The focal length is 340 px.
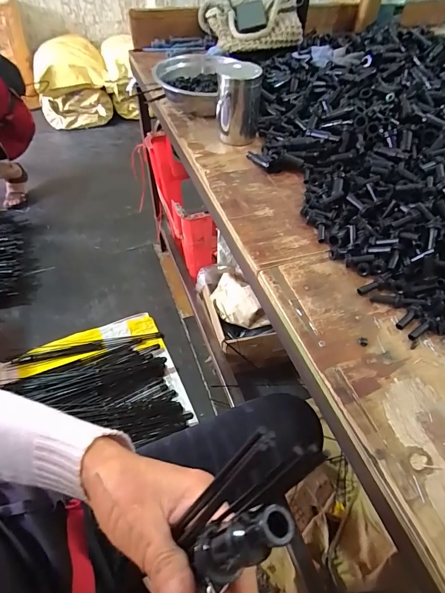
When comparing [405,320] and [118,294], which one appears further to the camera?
[118,294]

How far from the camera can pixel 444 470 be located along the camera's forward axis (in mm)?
319

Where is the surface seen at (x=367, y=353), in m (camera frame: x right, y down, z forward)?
(0.168, 0.066, 0.394)

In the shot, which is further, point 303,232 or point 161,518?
point 303,232

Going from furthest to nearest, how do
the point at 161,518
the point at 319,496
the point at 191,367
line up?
the point at 191,367
the point at 319,496
the point at 161,518

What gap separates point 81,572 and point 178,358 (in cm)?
84.3

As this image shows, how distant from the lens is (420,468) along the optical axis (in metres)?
0.32

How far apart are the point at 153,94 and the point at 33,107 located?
5.419 feet

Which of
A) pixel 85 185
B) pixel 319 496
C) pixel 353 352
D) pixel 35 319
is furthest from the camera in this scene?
pixel 85 185

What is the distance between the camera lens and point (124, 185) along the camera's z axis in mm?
1673

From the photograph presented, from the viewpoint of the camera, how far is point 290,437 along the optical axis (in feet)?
1.35

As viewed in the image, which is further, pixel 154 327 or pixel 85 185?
pixel 85 185

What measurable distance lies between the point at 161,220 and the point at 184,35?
1.972ft

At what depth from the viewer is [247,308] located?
0.99 m

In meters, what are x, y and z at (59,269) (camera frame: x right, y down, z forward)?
(-0.675, -0.108, 1.430)

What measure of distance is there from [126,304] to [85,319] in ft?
0.51

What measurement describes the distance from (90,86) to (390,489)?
7.584 ft

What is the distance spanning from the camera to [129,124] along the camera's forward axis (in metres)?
2.05

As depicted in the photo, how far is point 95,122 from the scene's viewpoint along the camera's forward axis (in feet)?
6.78

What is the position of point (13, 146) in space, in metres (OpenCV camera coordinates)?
(-0.871, -0.624, 1.450)

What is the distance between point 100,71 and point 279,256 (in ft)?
6.73

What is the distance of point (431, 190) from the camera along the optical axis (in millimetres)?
477

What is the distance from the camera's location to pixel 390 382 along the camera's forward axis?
373mm
